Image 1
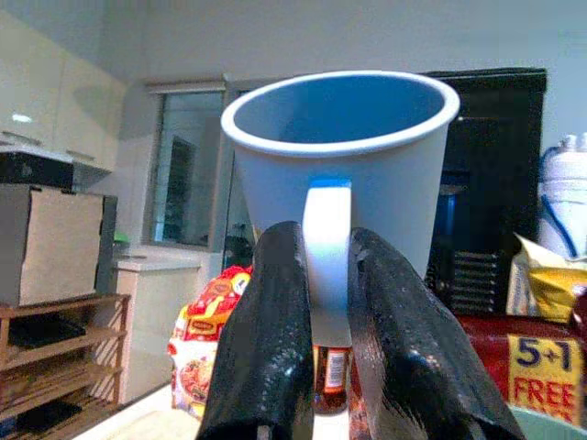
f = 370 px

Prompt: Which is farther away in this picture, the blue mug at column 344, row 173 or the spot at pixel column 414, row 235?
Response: the spot at pixel column 414, row 235

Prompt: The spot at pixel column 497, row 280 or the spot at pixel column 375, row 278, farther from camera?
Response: the spot at pixel column 497, row 280

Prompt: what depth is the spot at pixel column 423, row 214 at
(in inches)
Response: 5.0 inches

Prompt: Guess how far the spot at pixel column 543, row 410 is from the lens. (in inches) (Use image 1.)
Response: 10.9 inches

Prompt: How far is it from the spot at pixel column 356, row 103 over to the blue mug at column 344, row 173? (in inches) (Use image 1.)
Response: 2.6 inches

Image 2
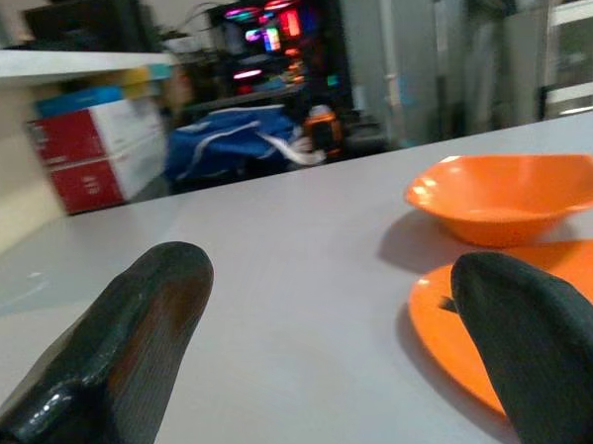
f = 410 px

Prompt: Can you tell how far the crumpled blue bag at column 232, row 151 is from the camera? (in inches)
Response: 32.4 inches

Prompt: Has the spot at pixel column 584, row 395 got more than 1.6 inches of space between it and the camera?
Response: yes

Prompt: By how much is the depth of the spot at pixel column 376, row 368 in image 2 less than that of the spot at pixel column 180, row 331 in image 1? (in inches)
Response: 3.7 inches

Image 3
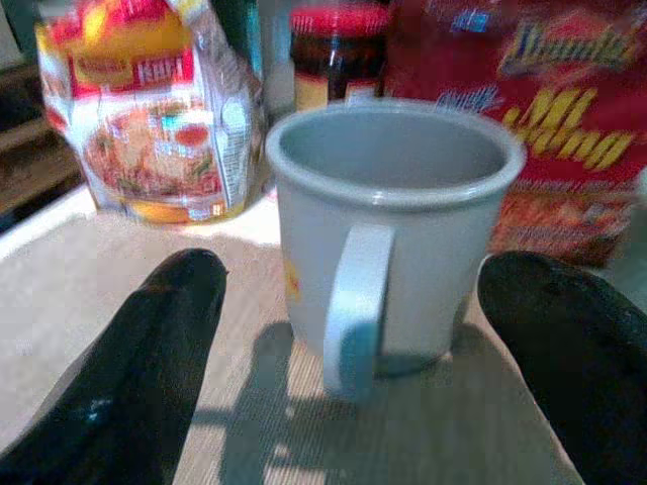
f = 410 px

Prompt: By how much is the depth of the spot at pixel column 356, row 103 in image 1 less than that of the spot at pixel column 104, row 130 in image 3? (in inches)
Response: 2.1 inches

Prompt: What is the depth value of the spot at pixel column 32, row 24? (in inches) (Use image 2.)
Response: 34.8 inches

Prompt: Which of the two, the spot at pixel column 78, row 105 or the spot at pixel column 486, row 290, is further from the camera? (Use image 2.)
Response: the spot at pixel column 78, row 105

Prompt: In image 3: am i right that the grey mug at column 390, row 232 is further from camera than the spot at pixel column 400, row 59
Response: no

